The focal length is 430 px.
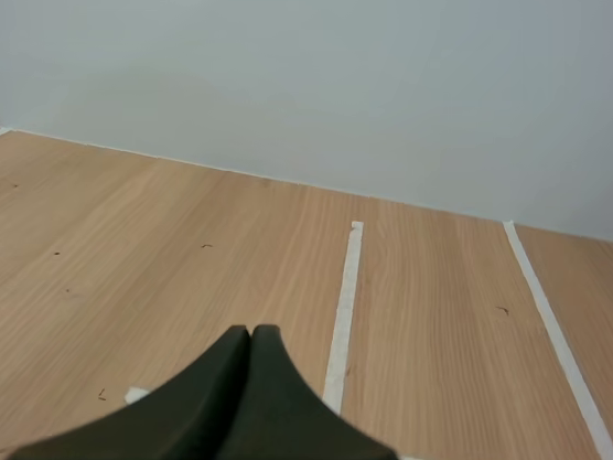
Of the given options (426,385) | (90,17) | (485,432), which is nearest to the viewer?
(485,432)

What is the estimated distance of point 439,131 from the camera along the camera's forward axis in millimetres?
435

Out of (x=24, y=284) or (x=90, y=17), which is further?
(x=90, y=17)

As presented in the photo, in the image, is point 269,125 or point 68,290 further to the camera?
point 269,125

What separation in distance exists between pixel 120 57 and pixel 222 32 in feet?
0.39

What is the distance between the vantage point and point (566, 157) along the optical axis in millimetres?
427

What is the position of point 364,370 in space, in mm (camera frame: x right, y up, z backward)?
(38, -93, -285)

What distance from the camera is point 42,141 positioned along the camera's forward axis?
50.8 centimetres

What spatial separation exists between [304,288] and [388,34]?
0.804 ft

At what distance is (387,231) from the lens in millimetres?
433

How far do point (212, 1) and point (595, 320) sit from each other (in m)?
0.45

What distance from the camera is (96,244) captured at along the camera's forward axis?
36.1cm

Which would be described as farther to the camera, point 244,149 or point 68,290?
point 244,149

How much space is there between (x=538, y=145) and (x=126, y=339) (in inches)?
16.19

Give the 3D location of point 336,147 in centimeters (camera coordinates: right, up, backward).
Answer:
(3.3, 9.0, -46.4)

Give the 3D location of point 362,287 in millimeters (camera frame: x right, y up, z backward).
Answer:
(46, -47, -355)

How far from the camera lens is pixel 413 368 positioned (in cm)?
29.1

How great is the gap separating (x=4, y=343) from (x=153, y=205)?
7.32 inches

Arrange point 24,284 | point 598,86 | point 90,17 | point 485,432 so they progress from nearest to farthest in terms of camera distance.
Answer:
point 485,432 < point 24,284 < point 598,86 < point 90,17

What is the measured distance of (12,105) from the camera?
1.664 ft

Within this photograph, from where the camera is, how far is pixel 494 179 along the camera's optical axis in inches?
17.85

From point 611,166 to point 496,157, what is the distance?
0.11 m

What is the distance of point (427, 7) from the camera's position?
0.38 m
